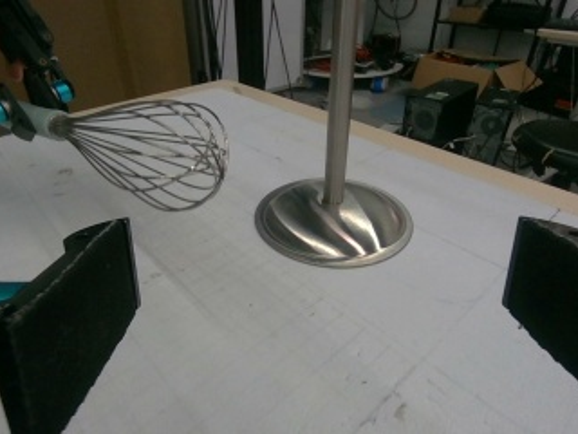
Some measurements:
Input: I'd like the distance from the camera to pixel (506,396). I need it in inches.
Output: 8.9 inches.
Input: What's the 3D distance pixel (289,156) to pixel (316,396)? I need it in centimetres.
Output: 32.3 centimetres.
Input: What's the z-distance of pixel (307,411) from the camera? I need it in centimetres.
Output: 21.8 centimetres.
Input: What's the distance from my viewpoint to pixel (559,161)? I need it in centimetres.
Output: 101.3 centimetres.
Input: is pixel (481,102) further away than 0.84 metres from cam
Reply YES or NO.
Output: YES.
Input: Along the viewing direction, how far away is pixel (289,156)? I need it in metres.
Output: 0.494 metres.
